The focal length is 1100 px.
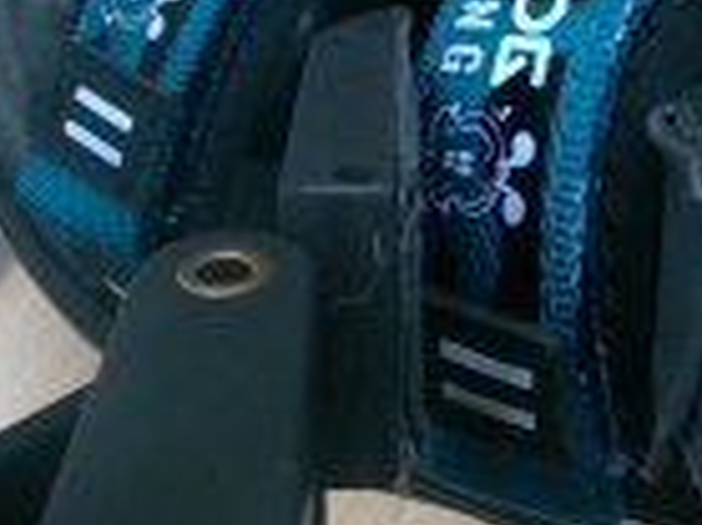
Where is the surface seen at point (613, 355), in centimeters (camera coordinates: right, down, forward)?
(2.3, 0.8, 9.7)

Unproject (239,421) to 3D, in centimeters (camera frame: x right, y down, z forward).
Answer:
(-0.6, 0.9, 6.6)

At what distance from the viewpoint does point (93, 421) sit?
0.067 meters

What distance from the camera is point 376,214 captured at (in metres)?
0.084

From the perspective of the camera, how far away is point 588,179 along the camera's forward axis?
0.301 ft

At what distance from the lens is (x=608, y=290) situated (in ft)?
0.314

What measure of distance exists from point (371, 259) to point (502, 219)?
1.6cm

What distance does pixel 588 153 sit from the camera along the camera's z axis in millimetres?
92

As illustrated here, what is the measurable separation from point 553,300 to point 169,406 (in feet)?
0.126

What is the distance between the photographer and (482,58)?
0.323 ft

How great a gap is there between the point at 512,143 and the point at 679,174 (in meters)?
0.015

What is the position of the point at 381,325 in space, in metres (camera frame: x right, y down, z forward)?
(0.003, 0.005, 0.088)

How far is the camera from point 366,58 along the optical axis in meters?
0.108

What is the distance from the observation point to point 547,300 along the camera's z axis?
3.70 inches

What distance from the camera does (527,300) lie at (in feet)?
0.314
